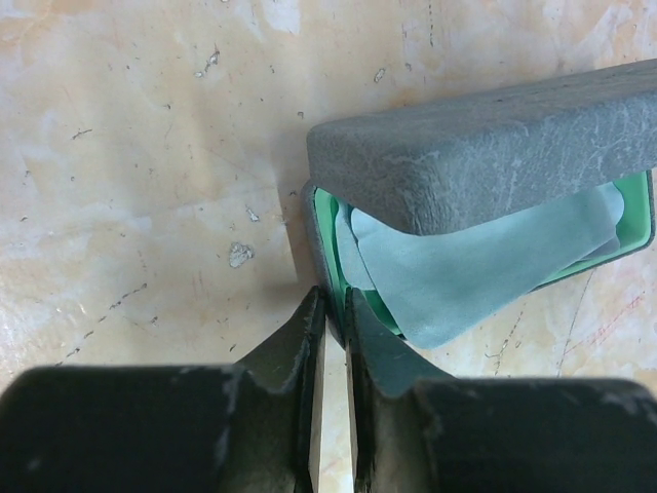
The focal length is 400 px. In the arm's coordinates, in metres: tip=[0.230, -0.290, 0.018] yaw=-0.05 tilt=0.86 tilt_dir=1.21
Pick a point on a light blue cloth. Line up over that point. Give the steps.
Light blue cloth: at (441, 282)
Spot straight below the gripper: (336, 298)
Error right in the picture ≈ 0.042 m
Error up in the picture ≈ 0.005 m
Picture right, in the arm's axes = (cos(yaw), sin(yaw)) = (cos(-0.05), sin(-0.05)) = (0.999, -0.050)
Picture up, in the arm's axes = (-sin(yaw), cos(yaw)) = (0.050, 0.999)
Move = error right × picture right + error up × picture up = 0.042 × (0.999, -0.050) + 0.005 × (0.050, 0.999) = (0.042, 0.003) m
Target = tip + move = (0.230, -0.290) + (0.042, 0.003) = (0.272, -0.287) m
Length of the move = √(0.042² + 0.003²) = 0.042 m
Lined up already (within 0.02 m)? 0.042 ≥ 0.02, so no
